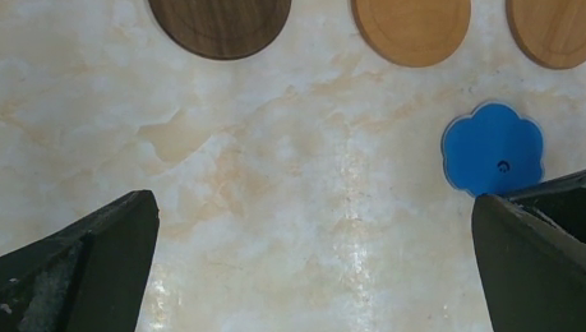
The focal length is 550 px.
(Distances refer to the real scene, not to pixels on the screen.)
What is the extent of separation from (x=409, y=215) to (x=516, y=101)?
0.122 m

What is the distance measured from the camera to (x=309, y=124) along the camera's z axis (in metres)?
0.359

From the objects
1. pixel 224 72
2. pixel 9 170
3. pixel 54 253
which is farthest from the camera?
pixel 224 72

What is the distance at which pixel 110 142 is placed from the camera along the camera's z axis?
325 millimetres

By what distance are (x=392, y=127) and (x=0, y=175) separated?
24.1cm

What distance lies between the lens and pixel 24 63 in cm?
31.1

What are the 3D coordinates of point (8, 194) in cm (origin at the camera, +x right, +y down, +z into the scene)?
(-15.7, 1.6, 31.0)

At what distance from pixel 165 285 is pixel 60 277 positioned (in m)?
0.244

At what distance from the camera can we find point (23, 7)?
31.1cm

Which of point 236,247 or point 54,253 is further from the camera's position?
point 236,247

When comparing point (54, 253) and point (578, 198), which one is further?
point (578, 198)

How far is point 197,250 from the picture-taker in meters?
0.339

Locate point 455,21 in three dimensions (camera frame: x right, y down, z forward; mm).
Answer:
(115, -103, 383)

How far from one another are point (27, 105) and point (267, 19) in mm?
149

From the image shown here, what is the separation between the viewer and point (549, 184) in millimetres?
350

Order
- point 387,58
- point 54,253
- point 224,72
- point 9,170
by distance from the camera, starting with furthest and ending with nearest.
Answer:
point 387,58 > point 224,72 > point 9,170 > point 54,253

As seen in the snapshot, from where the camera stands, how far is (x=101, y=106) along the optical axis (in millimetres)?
323

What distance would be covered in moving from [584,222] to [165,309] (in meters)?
0.258

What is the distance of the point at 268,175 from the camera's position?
1.154 feet

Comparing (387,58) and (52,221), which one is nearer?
(52,221)

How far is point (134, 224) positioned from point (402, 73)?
279 millimetres

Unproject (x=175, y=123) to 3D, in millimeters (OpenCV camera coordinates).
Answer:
(-71, -26, 335)

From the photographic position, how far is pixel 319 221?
1.186 feet
